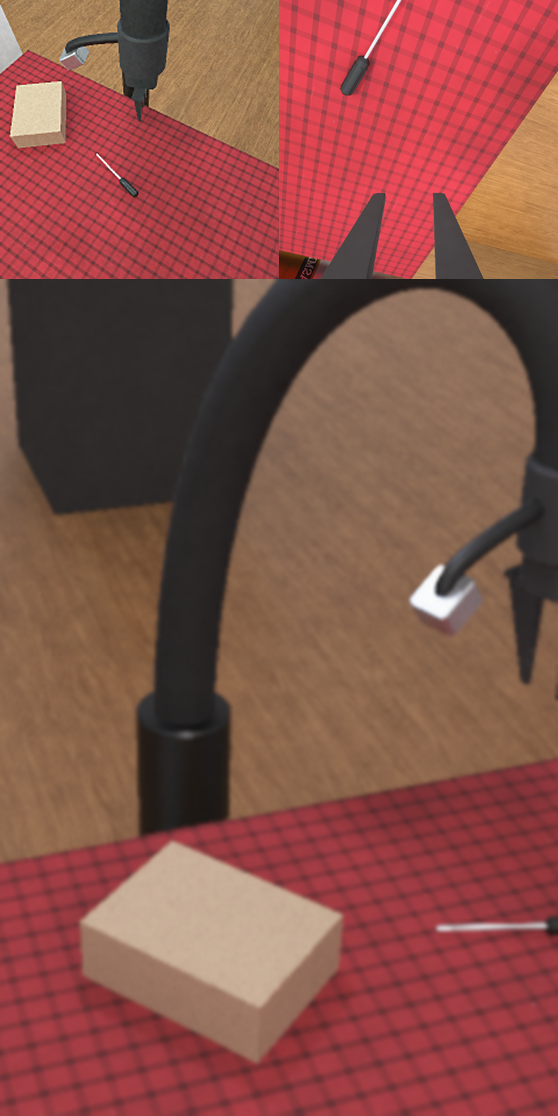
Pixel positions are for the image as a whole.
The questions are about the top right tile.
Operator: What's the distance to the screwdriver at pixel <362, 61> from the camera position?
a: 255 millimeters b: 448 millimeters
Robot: a
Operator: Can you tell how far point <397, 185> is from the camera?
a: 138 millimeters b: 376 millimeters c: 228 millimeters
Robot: b
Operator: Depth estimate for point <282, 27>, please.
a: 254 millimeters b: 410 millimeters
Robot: a
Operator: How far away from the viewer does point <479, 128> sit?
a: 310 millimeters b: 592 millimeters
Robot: a
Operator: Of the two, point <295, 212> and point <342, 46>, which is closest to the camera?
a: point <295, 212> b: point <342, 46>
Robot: b
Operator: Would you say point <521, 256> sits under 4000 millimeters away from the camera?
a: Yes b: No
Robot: a
